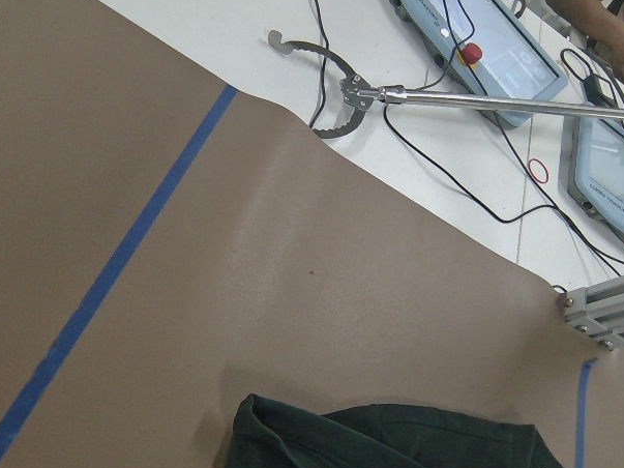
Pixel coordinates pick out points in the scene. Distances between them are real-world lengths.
For the log: distance between the spot at pixel (59,225) and the spot at pixel (360,78)? A rough figure will do.
About 16 in.

The spot at pixel (558,62) further away than the spot at pixel (314,268)?
Yes.

Order the spot at pixel (59,225) and the spot at pixel (360,78) by distance to the camera: which is closest?
The spot at pixel (59,225).

distance from the spot at pixel (558,62) to the spot at pixel (313,446)? A rough figure will do.
About 35 in.

Calculate the distance from the spot at pixel (314,268) to the spot at pixel (210,313). A rough figure will do.
About 3 in.

